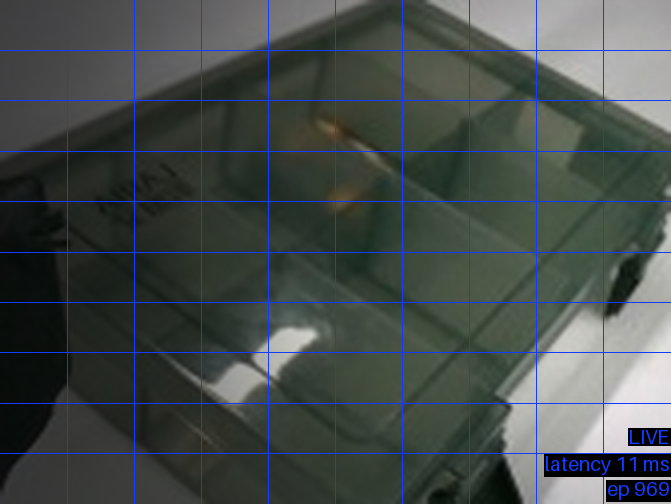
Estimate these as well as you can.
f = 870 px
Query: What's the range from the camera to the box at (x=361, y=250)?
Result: 26.9 cm
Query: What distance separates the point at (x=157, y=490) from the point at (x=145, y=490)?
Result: 0.3 cm
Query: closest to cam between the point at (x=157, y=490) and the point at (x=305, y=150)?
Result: The point at (x=157, y=490)
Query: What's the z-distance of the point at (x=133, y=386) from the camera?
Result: 21.4 cm
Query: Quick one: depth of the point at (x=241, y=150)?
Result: 29.2 cm
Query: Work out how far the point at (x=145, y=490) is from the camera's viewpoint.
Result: 22.1 cm
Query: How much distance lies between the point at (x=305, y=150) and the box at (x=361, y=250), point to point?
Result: 3.7 cm
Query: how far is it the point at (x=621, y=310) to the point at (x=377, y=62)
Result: 13.0 cm
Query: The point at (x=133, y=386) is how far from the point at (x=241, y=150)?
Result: 10.4 cm
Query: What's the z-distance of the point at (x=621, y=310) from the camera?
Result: 29.3 cm
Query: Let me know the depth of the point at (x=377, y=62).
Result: 33.2 cm
